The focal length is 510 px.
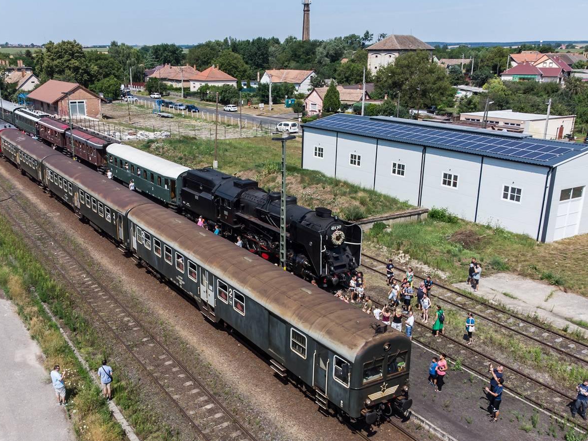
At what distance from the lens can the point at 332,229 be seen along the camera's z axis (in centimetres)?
2074

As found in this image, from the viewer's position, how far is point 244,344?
1821cm

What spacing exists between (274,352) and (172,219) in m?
9.65

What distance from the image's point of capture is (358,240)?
72.1ft

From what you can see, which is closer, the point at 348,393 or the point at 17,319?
the point at 348,393

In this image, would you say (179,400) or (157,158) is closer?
(179,400)

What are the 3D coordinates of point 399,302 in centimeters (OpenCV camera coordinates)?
(460, 356, 2222)

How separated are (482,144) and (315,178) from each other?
1253cm

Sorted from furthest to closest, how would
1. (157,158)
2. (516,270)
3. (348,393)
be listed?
1. (157,158)
2. (516,270)
3. (348,393)

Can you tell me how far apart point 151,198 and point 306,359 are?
74.8 feet

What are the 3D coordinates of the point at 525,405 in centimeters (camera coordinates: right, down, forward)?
(704, 564, 1561)

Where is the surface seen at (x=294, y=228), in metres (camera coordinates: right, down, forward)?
(0.03, 0.37, 22.05)

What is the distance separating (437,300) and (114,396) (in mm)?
14219

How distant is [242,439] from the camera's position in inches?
530

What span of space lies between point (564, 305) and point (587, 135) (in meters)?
52.6

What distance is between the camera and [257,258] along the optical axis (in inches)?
722

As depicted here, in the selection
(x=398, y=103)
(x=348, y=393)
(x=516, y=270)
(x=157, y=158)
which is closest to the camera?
(x=348, y=393)

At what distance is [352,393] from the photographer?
12786mm

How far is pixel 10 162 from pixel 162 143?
15.5 metres

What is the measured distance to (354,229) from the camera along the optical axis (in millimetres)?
21835

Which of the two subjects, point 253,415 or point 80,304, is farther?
point 80,304

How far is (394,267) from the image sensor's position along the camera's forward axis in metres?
26.4

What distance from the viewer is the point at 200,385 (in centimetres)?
1572
